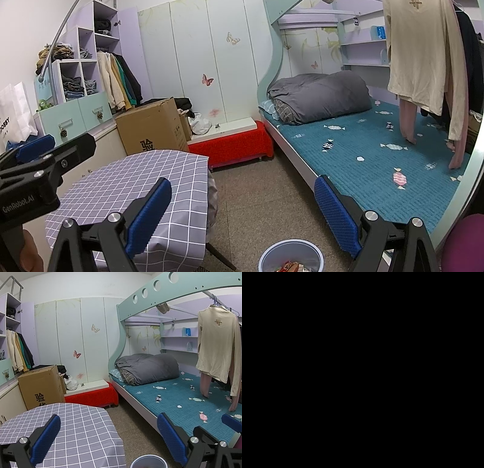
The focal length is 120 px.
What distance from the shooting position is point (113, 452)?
292mm

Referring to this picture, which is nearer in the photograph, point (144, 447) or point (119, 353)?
point (144, 447)

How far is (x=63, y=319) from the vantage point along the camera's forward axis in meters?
1.625

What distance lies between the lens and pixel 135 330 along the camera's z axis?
2103 millimetres

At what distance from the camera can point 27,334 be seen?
1356 mm

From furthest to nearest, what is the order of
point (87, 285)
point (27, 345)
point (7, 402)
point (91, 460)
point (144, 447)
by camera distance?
point (87, 285)
point (27, 345)
point (144, 447)
point (7, 402)
point (91, 460)

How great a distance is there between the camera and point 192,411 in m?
0.838

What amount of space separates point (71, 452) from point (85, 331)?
1.805 metres

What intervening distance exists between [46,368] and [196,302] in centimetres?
222.9

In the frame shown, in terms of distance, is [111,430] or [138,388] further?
[138,388]

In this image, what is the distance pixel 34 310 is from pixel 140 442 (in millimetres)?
2388

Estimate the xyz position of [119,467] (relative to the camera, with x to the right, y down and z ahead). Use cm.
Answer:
(0.5, 28.2, 26.1)

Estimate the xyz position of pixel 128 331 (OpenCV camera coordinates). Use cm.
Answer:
(14.8, -69.2, 206.5)

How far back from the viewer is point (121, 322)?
195.8 centimetres

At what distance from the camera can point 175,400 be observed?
106.0 cm

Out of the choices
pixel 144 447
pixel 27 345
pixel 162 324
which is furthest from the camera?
pixel 162 324

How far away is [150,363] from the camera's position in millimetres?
1618

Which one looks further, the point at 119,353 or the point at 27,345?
the point at 119,353

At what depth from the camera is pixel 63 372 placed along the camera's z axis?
5.389 ft

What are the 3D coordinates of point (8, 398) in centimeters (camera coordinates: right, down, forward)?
(-101.5, 22.9, 69.5)

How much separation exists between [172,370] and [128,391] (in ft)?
2.455

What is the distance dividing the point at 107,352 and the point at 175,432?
1.968 m

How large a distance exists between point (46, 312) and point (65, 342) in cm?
62.5
